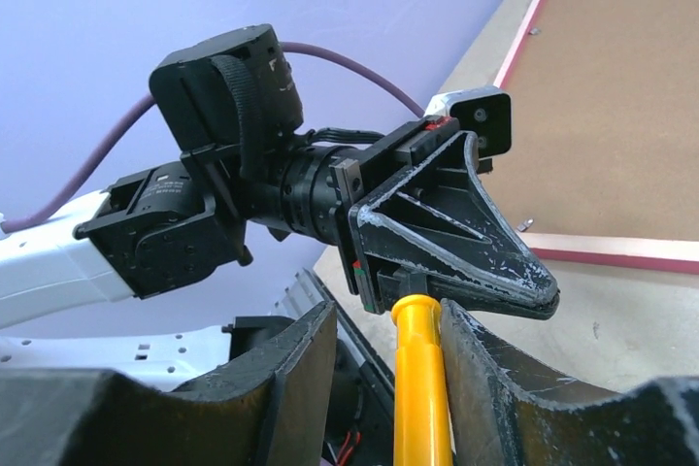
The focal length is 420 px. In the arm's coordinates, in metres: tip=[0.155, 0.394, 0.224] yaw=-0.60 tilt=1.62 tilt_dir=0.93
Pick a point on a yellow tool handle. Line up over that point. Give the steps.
Yellow tool handle: at (421, 380)
Going straight down, the gripper lands at: (617, 453)
Gap right in the picture ≈ 0.013 m (measured parallel to the ground, though from here the point appears left of the landing spot)
Gap up in the picture ≈ -0.030 m (measured parallel to the ground, though from here the point appears above the landing spot)
Picture right, in the arm's axes = (cos(yaw), sin(yaw)) = (cos(-0.60), sin(-0.60)) = (0.825, -0.565)
Picture up, in the arm's axes = (-sin(yaw), cos(yaw)) = (0.565, 0.825)
Move = gap right · picture right + gap up · picture up = 0.013 · (0.825, -0.565) + (-0.030) · (0.565, 0.825) = (-0.006, -0.032) m
Target = tip + move = (0.155, 0.394) + (-0.006, -0.032) = (0.149, 0.362) m
Distance to move = √((-0.006)² + (-0.032)²) = 0.033 m
Lined up to begin with (within 0.02 m)? 0.033 ≥ 0.02, so no
